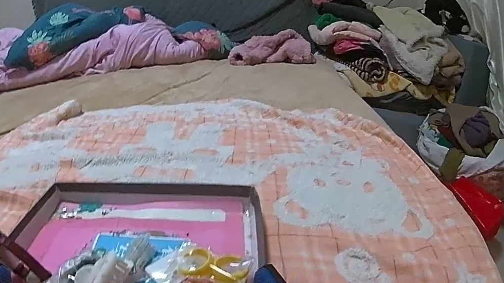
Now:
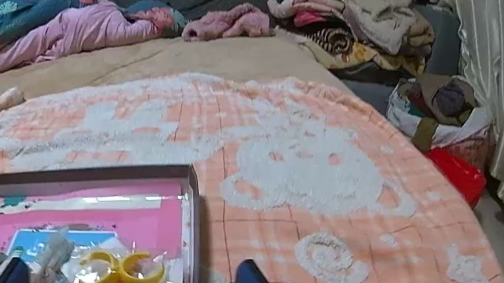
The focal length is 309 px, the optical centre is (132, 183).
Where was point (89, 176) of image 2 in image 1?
[163, 191]
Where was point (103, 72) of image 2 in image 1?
[156, 90]
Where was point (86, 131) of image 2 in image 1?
[150, 148]
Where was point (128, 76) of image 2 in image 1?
[181, 97]
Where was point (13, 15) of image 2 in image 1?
[65, 27]
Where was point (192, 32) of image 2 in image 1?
[237, 56]
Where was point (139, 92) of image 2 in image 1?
[195, 114]
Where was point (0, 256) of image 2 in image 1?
[91, 255]
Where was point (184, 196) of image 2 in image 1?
[245, 212]
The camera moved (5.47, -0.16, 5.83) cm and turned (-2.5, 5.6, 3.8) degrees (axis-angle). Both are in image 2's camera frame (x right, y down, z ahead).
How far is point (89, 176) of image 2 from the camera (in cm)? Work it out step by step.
Match in image 1: (163, 191)
Lens distortion: small
Without the rotation = (163, 191) rotated by (2.5, -5.6, -3.8) degrees = (133, 176)
Shift in x = 133 - 89 = 44 px
Pixels from centre = 133 - 132 = 1 px
Depth = (focal length * move right - pixels from centre * move ahead) / shift = (309 * 5.47 - 1 * 5.83) / 44 = (1690.23 - 5.83) / 44 = 1684.4 / 44 = 38.3 cm
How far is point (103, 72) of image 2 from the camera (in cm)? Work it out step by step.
Match in image 1: (156, 90)
Lens distortion: too large to triangulate
Depth ≈ 97.9 cm
